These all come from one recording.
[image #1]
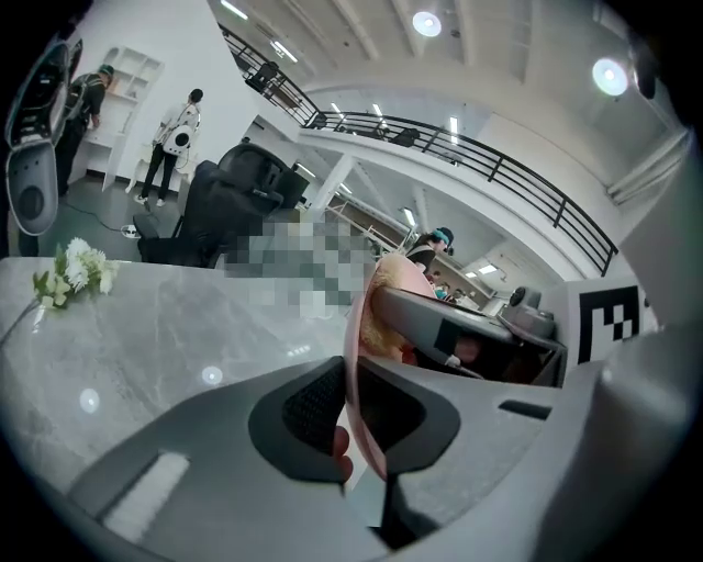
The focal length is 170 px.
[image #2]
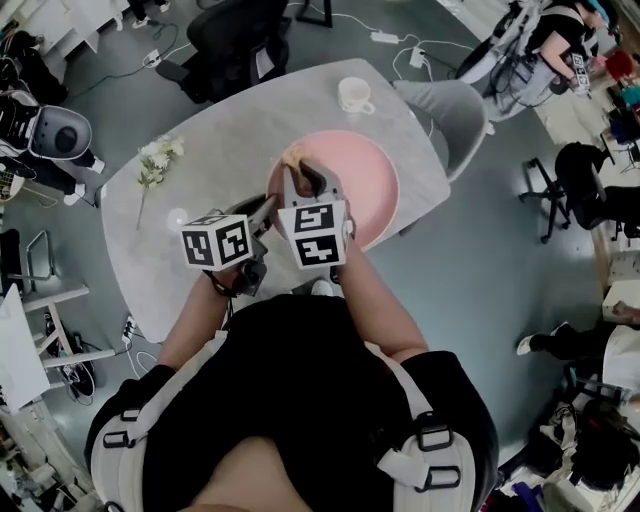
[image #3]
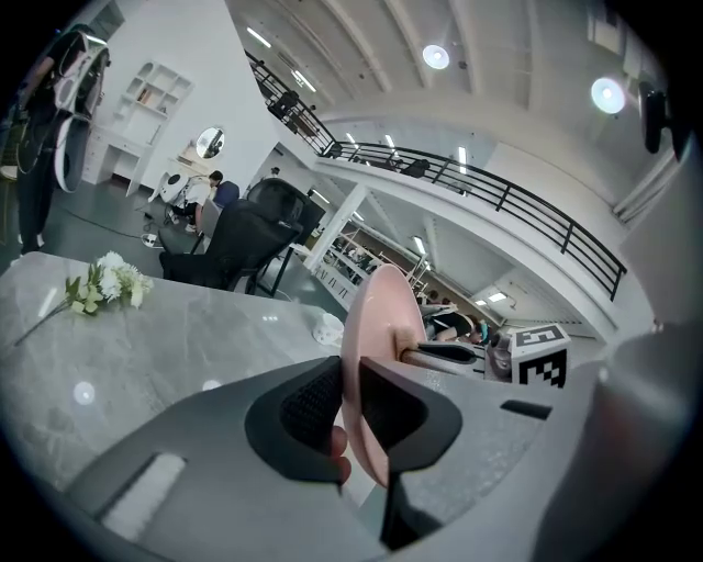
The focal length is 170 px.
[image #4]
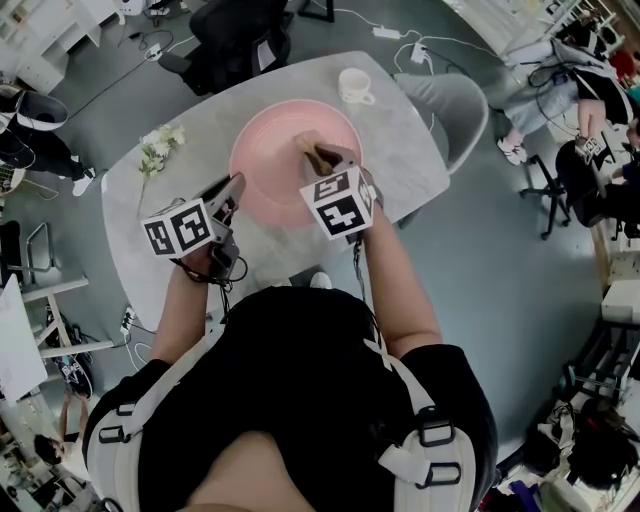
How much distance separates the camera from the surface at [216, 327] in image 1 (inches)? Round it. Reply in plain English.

In camera coordinates, the surface at [216, 327] in image 1 has a depth of 13 in.

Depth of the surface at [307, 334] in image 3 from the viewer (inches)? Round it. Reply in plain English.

The distance from the camera to the surface at [307, 334] in image 3 is 24 in.

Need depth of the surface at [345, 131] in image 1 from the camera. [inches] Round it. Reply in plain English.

The depth at the surface at [345, 131] in image 1 is 135 in.

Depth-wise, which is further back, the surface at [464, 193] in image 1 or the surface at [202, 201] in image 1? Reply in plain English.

Between the surface at [464, 193] in image 1 and the surface at [202, 201] in image 1, the more distant from the lens is the surface at [464, 193] in image 1.

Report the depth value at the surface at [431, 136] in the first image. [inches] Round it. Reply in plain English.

In camera coordinates, the surface at [431, 136] in the first image has a depth of 96 in.

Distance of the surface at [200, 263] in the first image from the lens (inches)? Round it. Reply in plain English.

The range from the camera to the surface at [200, 263] in the first image is 26 in.

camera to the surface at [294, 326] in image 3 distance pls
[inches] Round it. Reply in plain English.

The surface at [294, 326] in image 3 appears at a camera distance of 24 in.

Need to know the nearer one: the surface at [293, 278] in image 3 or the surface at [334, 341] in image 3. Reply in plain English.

From the camera's viewpoint, the closer of the surface at [293, 278] in image 3 and the surface at [334, 341] in image 3 is the surface at [334, 341] in image 3.

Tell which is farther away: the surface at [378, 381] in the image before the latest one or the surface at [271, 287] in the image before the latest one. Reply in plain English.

Of the surface at [378, 381] in the image before the latest one and the surface at [271, 287] in the image before the latest one, the more remote from the camera is the surface at [271, 287] in the image before the latest one.

